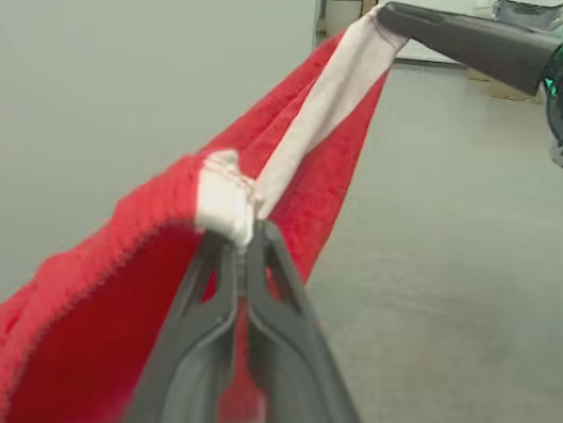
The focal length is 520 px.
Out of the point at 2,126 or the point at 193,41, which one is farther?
the point at 193,41

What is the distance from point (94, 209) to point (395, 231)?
0.366 m

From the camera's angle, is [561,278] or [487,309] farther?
[561,278]

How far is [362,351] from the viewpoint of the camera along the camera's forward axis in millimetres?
314

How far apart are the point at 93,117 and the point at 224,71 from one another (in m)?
0.268

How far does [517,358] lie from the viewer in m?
0.325

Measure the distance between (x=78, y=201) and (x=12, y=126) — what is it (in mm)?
130

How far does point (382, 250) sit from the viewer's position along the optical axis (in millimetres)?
454

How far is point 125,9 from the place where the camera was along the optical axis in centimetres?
60.8

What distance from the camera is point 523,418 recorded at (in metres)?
0.275

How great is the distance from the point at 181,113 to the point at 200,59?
3.35 inches

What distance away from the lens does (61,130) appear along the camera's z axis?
1.850ft

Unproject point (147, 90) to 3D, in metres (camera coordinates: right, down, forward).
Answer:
(-0.175, -0.160, 0.671)

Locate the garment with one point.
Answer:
(54,365)

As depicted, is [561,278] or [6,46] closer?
[561,278]

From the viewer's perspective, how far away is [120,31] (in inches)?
23.99

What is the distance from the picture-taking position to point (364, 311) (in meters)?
0.355

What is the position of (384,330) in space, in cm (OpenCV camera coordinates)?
(6.5, 7.5, 33.8)
